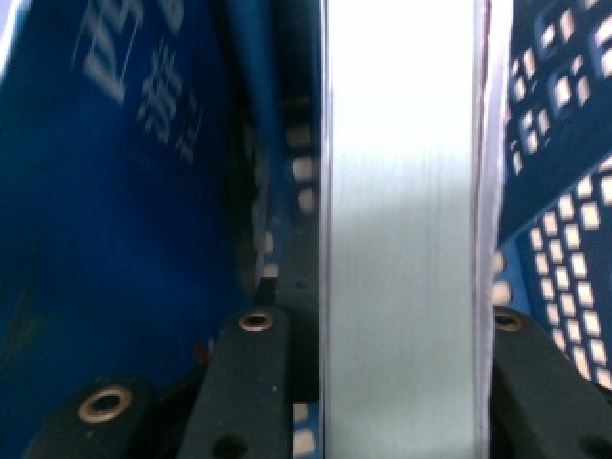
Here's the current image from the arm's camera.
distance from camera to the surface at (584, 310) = 245 millimetres.
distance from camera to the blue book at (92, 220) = 86 millimetres.
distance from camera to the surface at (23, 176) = 65 millimetres.
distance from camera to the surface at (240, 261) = 232 millimetres.
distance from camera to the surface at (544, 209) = 132 millimetres.
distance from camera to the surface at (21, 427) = 57 millimetres.
